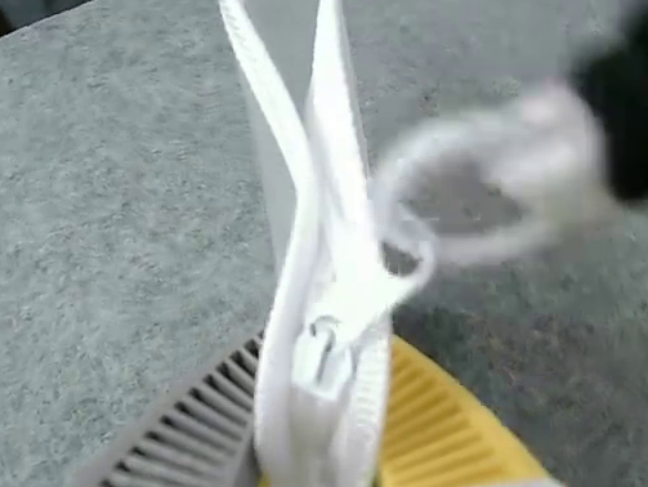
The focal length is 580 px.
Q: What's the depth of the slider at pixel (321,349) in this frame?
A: 0.090m
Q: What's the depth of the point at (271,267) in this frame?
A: 0.315m
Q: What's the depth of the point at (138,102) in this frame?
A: 0.374m
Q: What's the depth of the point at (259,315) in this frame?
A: 0.305m
